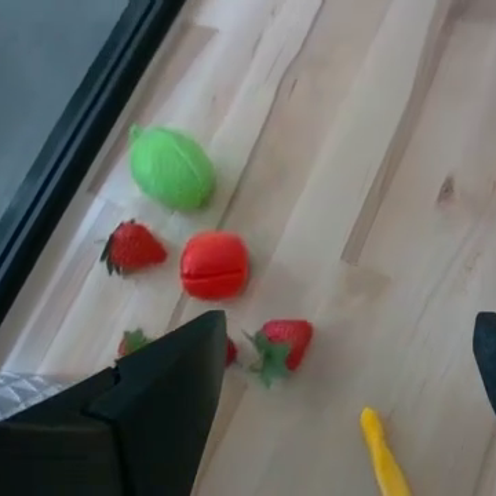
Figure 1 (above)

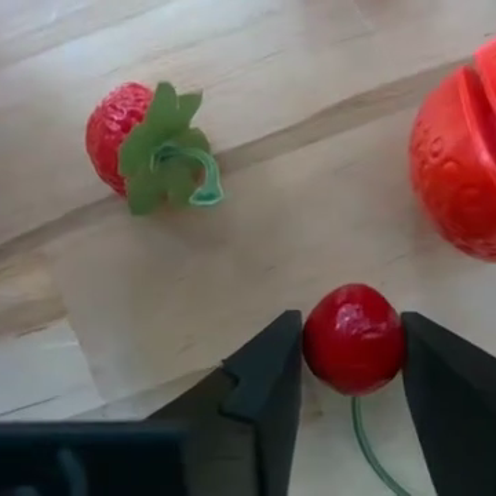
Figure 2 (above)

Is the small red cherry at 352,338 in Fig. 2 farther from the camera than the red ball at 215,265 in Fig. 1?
No.

